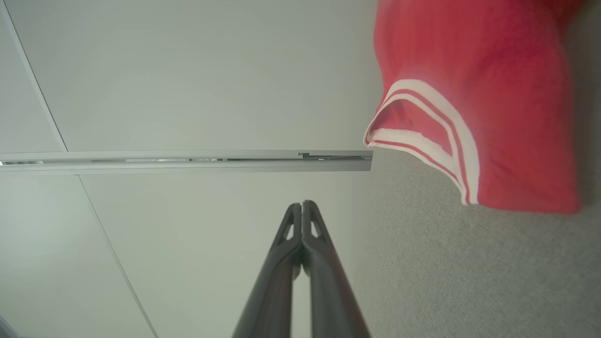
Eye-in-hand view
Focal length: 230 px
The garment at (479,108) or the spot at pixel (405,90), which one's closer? the garment at (479,108)
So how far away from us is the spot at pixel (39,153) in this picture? about 79.0 cm
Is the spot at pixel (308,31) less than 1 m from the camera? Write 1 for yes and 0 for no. 1
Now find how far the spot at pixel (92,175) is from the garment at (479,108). about 110.1 cm
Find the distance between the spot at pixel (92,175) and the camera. about 82.4 cm
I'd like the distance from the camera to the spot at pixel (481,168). about 14.6 cm
